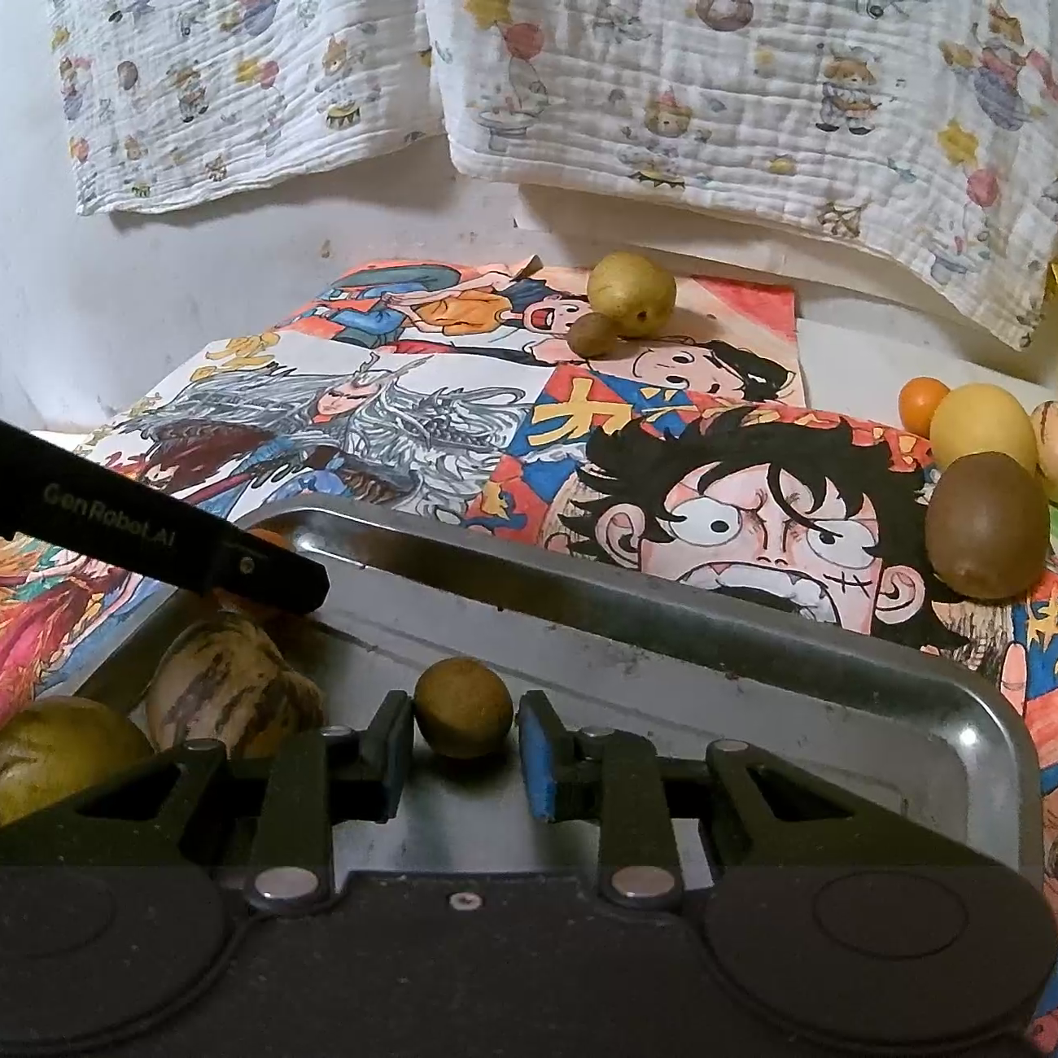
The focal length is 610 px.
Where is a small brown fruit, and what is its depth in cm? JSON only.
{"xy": [461, 699], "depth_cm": 15.7}
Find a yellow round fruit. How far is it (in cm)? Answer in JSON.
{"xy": [628, 288], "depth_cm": 32.6}
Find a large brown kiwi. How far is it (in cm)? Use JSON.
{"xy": [985, 519], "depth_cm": 16.1}
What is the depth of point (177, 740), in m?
0.13
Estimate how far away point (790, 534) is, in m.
0.22
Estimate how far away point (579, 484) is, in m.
0.26
